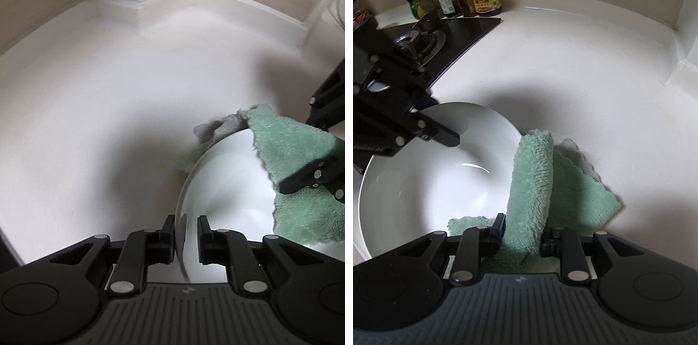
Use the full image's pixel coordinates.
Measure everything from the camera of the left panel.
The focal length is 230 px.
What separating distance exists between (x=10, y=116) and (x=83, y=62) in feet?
0.541

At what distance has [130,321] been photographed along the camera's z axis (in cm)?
4.7

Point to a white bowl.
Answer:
(228,182)

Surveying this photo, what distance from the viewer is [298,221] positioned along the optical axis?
18.7cm

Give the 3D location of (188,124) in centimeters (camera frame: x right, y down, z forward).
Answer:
(2.1, -6.2, 29.3)

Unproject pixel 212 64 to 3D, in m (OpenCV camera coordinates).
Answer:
(0.064, -0.180, 0.342)

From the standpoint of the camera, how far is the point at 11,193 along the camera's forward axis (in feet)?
0.864

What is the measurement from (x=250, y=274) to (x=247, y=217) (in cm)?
14.6

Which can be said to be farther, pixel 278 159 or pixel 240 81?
pixel 240 81

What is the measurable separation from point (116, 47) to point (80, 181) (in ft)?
0.861

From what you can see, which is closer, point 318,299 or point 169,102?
point 318,299

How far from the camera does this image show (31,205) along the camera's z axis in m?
0.256

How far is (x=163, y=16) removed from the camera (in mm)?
374

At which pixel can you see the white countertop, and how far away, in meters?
[83,121], 0.304 meters

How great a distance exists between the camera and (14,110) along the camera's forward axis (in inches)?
12.78

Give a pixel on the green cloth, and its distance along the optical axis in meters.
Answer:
(295, 158), 0.162 meters

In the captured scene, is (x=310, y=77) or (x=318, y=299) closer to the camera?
(x=318, y=299)

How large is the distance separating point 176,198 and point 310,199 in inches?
5.56

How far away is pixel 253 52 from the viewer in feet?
1.167

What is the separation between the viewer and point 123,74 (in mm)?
339
